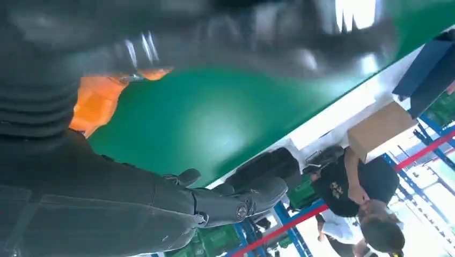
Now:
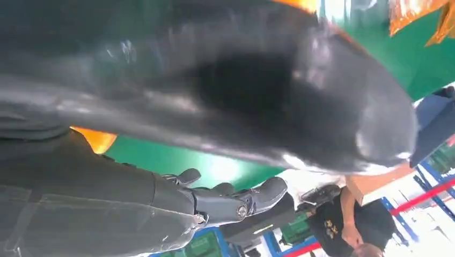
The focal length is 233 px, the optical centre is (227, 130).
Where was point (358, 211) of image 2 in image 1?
[361, 170]
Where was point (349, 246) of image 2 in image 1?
[355, 203]
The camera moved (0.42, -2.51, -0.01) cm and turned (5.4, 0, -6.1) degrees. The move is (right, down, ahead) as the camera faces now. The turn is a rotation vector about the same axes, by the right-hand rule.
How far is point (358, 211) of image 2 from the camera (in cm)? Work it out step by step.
Same point in image 1: (361, 170)
Lens distortion: small
With the camera's turn undone = (361, 170) rotated by (-5.4, 0, 6.1) degrees = (358, 208)
Disparity in y = 208 - 211 = -3 px, too small to triangulate
Depth by eye ≈ 135.6 cm
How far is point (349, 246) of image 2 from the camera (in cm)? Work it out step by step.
Same point in image 1: (355, 203)
Lens distortion: small
With the camera's turn undone = (355, 203) rotated by (-5.4, 0, 6.1) degrees = (350, 242)
Disparity in y = 242 - 246 = -4 px, too small to triangulate
Depth by eye ≈ 135.9 cm
